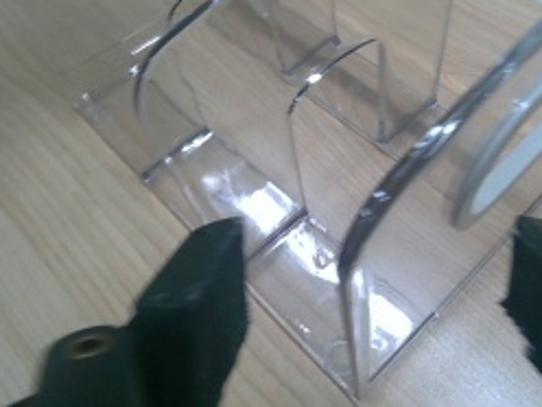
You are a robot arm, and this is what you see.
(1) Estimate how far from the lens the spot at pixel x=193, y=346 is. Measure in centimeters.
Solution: Maybe 7.0 centimeters.
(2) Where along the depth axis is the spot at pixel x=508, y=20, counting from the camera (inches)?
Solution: 11.0 inches or so.
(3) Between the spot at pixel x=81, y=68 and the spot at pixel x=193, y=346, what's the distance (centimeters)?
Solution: Around 29.5 centimeters.
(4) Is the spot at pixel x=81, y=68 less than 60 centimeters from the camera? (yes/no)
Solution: yes
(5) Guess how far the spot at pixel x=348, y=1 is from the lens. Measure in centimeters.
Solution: It's roughly 31.4 centimeters from the lens.
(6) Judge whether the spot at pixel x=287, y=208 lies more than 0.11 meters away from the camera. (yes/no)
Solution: yes
